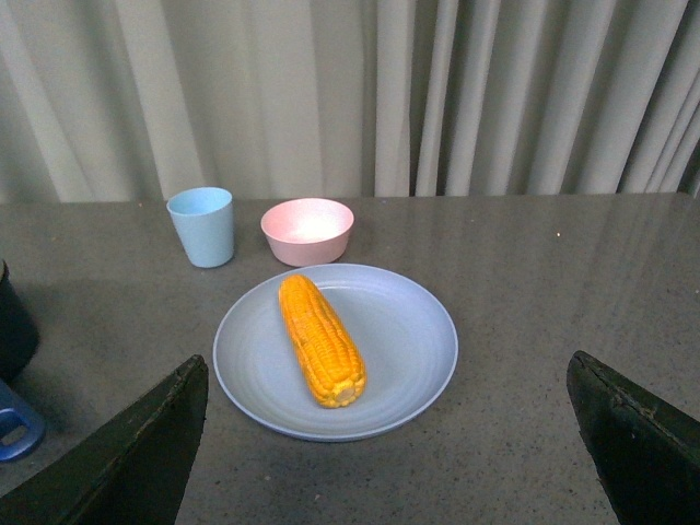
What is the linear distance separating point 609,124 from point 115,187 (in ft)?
2.589

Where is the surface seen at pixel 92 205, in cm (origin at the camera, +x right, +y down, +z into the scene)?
(-42.4, -10.3, 71.1)

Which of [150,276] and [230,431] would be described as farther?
[150,276]

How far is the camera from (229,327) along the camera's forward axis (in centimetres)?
41.7

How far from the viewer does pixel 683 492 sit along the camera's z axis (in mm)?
69

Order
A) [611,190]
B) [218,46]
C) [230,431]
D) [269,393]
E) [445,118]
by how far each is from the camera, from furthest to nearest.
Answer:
1. [611,190]
2. [445,118]
3. [218,46]
4. [269,393]
5. [230,431]

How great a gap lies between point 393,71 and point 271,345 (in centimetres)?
41.2

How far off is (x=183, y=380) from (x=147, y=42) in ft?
2.064

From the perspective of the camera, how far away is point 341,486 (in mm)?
311

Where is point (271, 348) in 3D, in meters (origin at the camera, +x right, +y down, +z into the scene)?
(-0.076, 0.078, 0.421)

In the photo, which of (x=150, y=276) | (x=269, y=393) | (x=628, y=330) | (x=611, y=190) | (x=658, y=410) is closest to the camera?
(x=658, y=410)

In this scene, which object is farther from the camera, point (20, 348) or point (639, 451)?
point (20, 348)

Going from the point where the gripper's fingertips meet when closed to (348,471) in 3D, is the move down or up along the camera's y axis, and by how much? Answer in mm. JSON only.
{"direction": "down", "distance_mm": 129}

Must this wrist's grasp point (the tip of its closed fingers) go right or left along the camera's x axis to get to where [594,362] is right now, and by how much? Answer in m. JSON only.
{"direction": "right", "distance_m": 0.044}

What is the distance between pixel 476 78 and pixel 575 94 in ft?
0.503

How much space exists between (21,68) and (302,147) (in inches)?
15.59

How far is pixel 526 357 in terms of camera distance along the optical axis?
41.8cm

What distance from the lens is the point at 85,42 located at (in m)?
0.591

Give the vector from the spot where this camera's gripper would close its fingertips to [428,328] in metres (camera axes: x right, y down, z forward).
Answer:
(0.069, 0.037, 0.329)

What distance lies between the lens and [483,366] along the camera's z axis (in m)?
0.408

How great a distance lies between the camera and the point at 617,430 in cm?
8.3

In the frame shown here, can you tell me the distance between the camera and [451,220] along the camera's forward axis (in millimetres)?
660

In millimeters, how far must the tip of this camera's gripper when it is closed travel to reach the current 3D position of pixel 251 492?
261

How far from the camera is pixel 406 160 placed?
0.686 m

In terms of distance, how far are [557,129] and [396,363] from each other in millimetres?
488

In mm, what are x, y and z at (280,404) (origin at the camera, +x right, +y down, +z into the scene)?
(-59, 115, 366)

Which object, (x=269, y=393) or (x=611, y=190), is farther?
(x=611, y=190)
